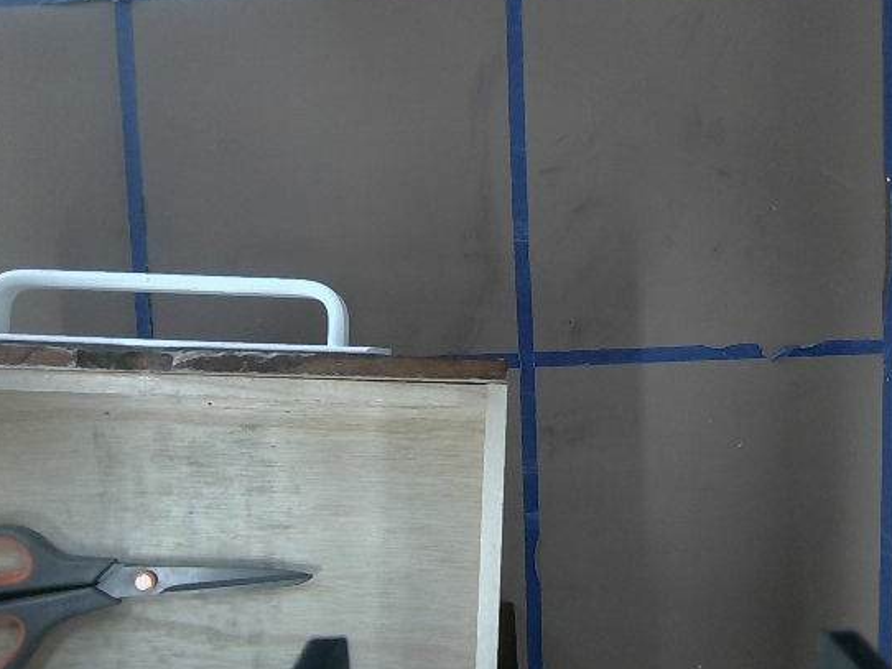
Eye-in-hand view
Moving straight along its axis, the tool tip reaches the level of the white handle located at (7, 286) after 195 millimeters.
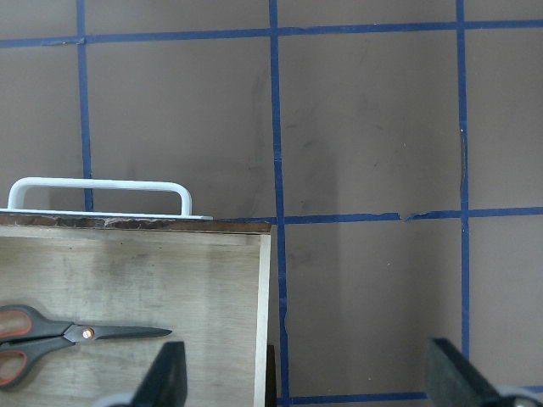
Moving straight along its axis, the tool tip reaches the level of the scissors located at (29, 335) after 202 millimeters.
